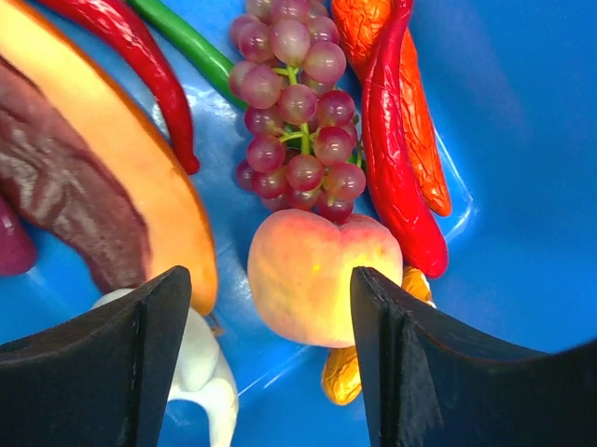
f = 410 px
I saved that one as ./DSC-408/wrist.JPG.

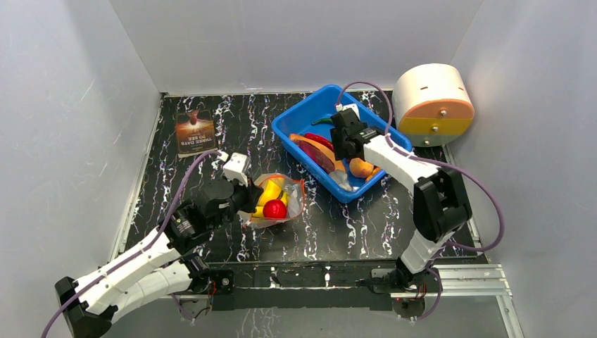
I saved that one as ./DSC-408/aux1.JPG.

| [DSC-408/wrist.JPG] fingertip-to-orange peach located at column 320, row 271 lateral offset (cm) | 2.1 to the right |
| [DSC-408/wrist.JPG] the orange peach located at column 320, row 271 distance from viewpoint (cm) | 18.0 |
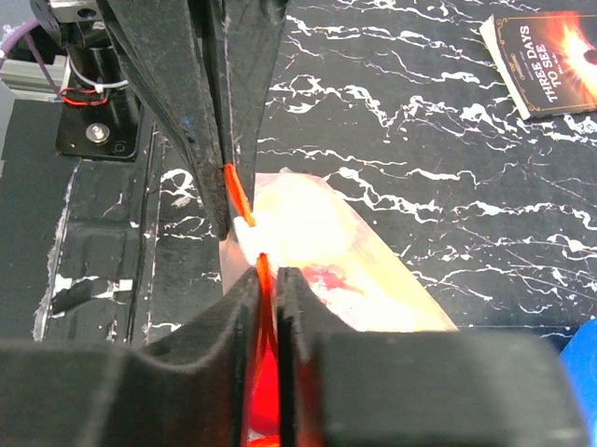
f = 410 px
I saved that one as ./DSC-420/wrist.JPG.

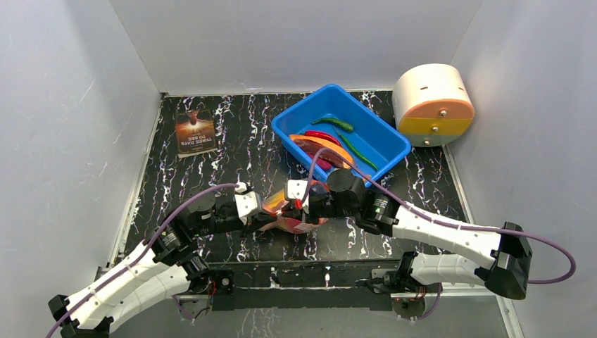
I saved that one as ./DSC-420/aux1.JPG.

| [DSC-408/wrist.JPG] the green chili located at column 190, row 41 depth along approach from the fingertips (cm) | 11.3 |
